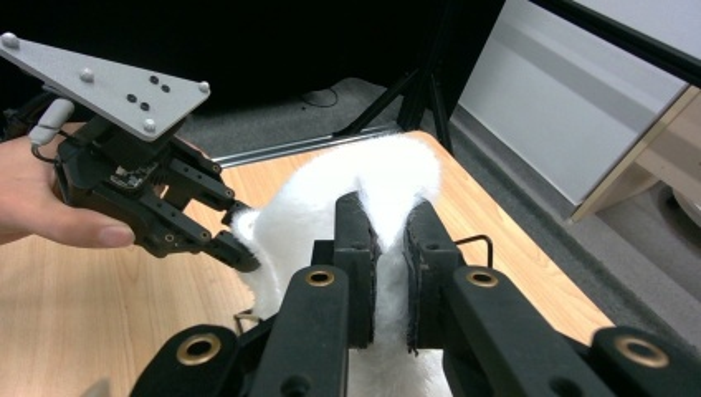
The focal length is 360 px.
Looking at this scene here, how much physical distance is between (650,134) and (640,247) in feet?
1.621

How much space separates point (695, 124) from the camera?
40.37 inches

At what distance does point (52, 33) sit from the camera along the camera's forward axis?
1039mm

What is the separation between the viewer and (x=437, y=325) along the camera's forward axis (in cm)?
8.0

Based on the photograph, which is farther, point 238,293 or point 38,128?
point 238,293

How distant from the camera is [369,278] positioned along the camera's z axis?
80 millimetres

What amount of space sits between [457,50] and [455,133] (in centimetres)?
42.4

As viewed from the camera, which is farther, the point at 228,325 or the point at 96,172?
the point at 228,325

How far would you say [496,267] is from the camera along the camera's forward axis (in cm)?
44.5

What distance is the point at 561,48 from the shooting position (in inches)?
49.61

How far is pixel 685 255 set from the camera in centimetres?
136.3

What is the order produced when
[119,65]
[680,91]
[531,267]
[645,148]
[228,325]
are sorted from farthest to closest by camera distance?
[645,148] → [680,91] → [531,267] → [228,325] → [119,65]

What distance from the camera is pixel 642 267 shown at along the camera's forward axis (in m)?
1.289

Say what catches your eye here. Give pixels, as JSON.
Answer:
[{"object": "white fabric", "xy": [389, 186]}]

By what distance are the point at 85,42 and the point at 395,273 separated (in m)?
1.396

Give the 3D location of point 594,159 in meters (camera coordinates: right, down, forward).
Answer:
(0.866, -0.136, 1.264)

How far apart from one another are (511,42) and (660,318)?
1.103 meters

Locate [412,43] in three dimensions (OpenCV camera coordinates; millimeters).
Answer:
(285, -703, 1632)
